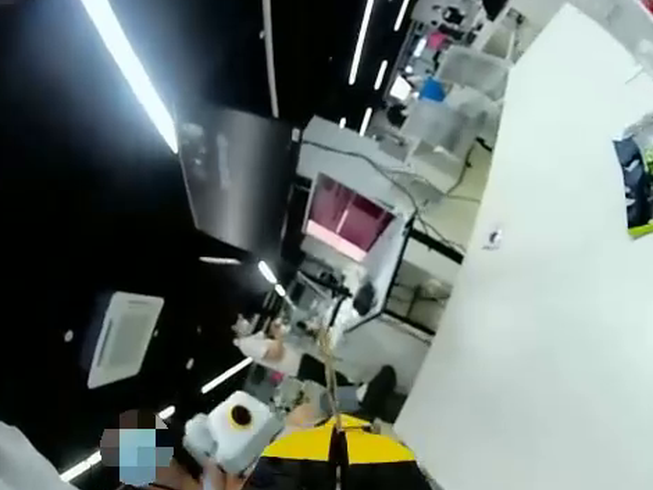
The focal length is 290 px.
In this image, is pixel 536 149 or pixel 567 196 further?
pixel 536 149

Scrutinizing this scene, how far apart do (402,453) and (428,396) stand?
1.346 feet

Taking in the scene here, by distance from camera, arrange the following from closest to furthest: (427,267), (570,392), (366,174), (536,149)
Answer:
(570,392) < (536,149) < (427,267) < (366,174)

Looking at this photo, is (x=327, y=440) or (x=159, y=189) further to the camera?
(x=159, y=189)

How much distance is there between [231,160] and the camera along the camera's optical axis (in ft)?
2.276

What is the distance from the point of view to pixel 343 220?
2.654 feet

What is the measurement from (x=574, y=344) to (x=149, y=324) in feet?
10.454

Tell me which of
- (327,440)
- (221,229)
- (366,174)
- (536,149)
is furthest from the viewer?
(366,174)

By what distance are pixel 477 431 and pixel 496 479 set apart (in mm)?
79

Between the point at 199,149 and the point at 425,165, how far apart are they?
10.129ft

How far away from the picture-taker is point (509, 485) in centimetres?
16.0

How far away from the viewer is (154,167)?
2.223 meters

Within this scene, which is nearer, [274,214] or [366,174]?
[274,214]

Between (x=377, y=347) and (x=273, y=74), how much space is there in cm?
321.3

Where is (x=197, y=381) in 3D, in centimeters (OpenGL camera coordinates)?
(-227.8, -228.8, -436.5)

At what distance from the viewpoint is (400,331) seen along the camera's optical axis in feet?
5.831

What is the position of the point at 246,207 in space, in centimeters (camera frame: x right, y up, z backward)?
(-23.4, 11.5, -84.3)

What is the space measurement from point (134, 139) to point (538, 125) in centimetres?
245.8

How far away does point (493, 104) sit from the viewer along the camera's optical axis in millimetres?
1736

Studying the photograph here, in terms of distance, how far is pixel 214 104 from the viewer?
1.862 feet

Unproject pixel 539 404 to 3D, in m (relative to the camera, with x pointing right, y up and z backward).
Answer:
(0.205, -0.142, -0.193)

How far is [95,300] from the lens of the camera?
2009 millimetres

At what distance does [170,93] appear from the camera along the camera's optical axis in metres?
2.031
